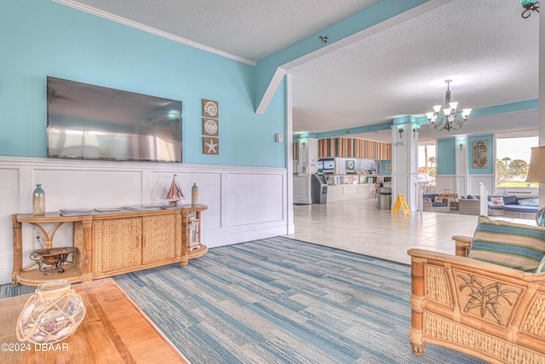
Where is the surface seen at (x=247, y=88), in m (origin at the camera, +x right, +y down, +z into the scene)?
(-0.39, -1.47, 4.57)

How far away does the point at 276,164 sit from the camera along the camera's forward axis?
4.95 meters

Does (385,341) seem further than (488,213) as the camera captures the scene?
No

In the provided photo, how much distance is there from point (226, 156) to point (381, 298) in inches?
110

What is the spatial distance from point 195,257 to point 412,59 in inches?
165

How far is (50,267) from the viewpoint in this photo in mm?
2625

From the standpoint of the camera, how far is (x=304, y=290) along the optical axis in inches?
101

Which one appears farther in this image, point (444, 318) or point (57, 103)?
point (57, 103)

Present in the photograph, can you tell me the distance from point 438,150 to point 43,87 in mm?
12995

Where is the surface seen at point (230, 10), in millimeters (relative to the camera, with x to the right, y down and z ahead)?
(-460, -1868, 3186)

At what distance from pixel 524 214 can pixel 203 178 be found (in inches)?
320

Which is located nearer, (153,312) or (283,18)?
(153,312)

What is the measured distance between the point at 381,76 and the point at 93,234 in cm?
491

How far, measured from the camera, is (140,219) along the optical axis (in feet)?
9.75

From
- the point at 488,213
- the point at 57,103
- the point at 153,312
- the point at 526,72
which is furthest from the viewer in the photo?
the point at 488,213

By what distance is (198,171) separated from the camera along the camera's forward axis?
3973 mm

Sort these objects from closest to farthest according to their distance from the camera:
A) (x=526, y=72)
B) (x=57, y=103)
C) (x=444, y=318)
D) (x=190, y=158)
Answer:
(x=444, y=318)
(x=57, y=103)
(x=190, y=158)
(x=526, y=72)

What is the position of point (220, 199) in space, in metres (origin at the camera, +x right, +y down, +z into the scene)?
(-0.76, 0.26, 4.21)

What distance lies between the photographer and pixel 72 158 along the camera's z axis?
3.00m

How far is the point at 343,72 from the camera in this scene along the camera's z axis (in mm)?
4914

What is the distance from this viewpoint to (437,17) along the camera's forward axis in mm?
3287

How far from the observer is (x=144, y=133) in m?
3.46

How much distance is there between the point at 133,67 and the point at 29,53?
96 cm
